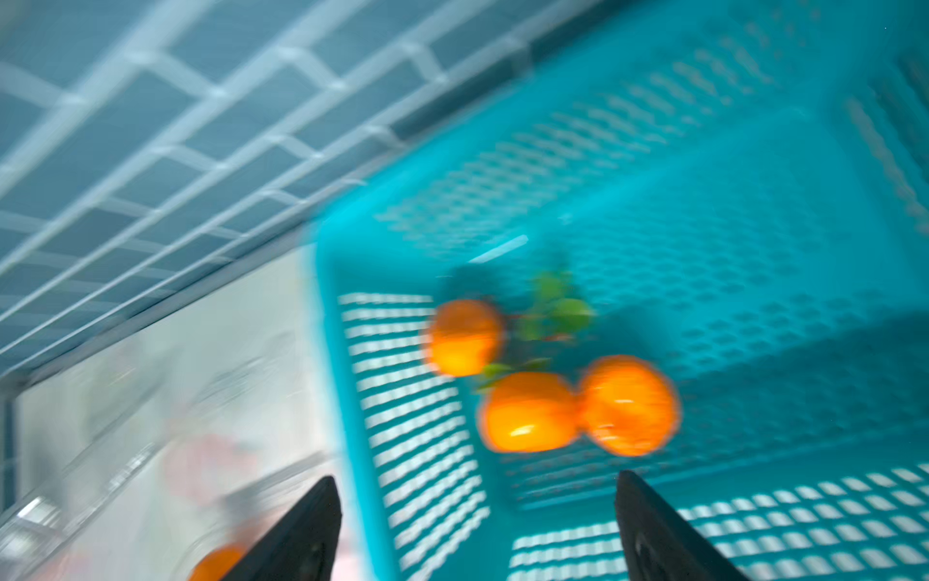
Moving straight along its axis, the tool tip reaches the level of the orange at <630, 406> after 0.085 m.
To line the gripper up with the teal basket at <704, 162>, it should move 0.163 m right and 0.066 m up.
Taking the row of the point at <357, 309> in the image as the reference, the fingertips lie below it.
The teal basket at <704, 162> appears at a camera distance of 0.228 m.
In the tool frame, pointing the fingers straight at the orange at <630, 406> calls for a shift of 0.095 m right and 0.051 m down.
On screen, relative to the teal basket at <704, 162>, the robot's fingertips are lower.
